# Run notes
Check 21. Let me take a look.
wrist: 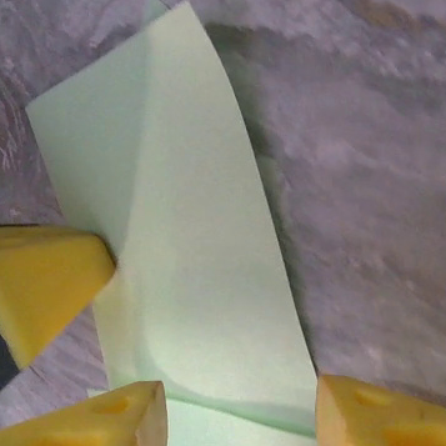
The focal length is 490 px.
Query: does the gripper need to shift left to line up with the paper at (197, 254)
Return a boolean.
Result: True
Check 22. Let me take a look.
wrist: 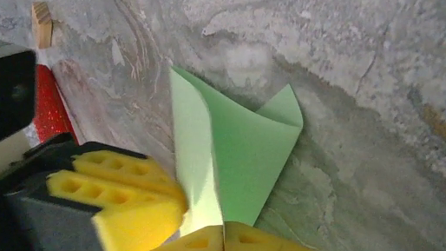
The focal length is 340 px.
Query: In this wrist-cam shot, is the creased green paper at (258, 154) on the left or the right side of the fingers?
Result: right
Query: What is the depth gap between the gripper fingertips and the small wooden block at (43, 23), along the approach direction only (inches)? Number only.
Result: 12.3
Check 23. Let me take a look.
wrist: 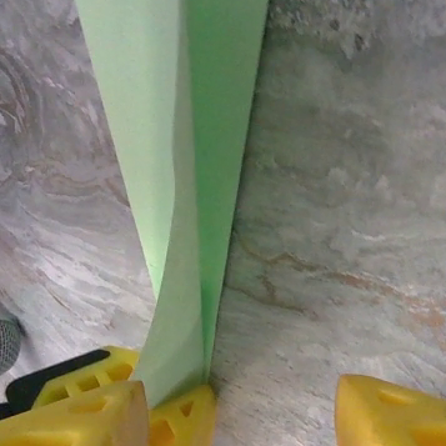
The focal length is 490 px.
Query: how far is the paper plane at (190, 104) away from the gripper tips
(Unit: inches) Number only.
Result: 3.2
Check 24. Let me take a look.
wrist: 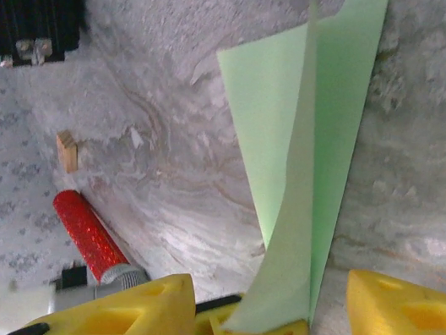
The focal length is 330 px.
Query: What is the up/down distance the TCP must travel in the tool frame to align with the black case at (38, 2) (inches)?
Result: up by 3.0
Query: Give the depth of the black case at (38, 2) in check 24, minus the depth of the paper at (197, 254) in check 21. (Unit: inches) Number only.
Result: 4.1
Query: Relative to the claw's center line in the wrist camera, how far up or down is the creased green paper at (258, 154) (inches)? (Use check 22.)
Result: up by 0.4
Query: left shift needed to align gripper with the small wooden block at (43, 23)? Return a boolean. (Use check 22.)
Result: True
